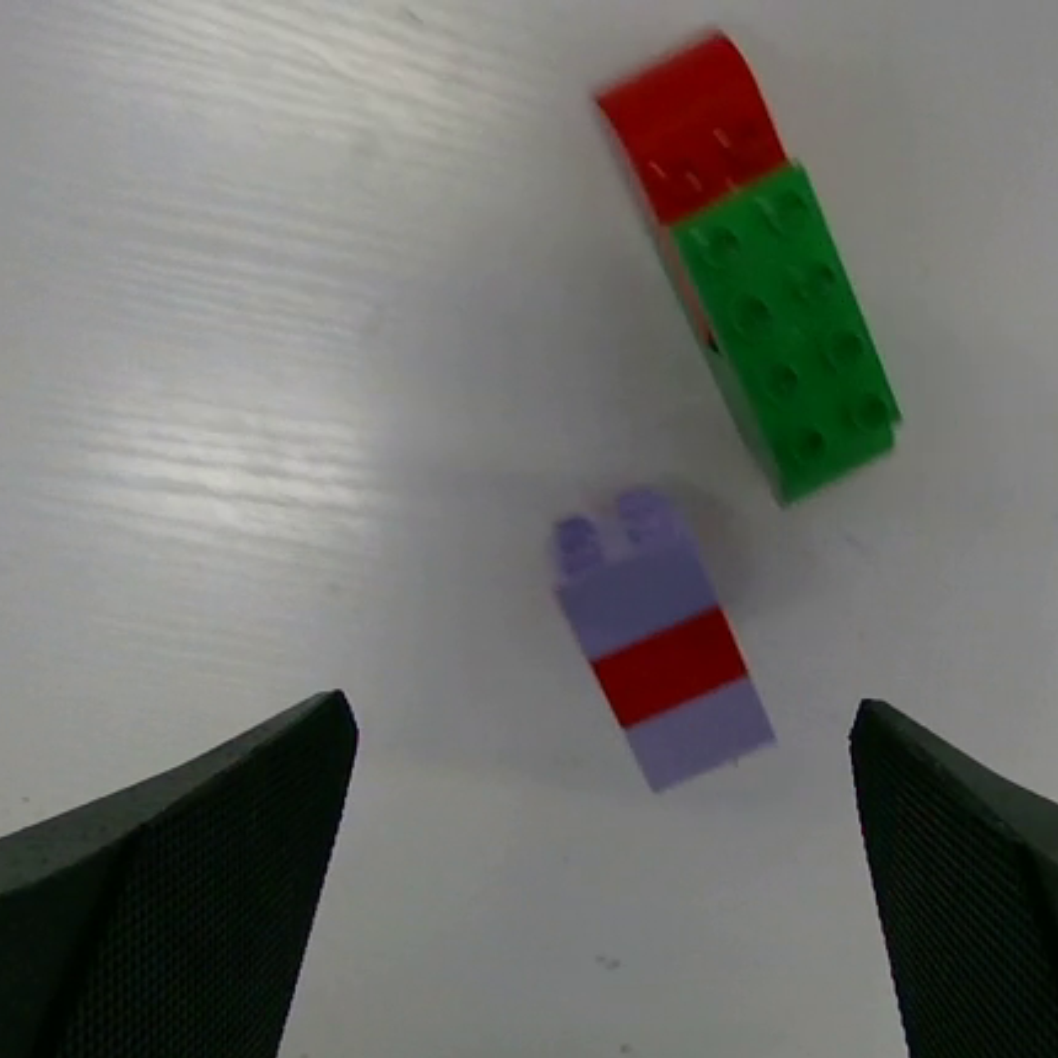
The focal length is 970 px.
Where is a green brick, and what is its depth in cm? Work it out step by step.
Location: (800, 375)
Endpoints: (730, 197), (841, 476)
Span in the image = √((841 - 730)² + (476 - 197)²) = 300 px
Actual span ≈ 7.0 cm
Depth = focal length × actual span / span in the image = 970 × 7.0 / 300 = 22.6 cm
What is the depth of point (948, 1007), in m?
0.102
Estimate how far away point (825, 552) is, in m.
0.276
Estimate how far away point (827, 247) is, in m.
0.207
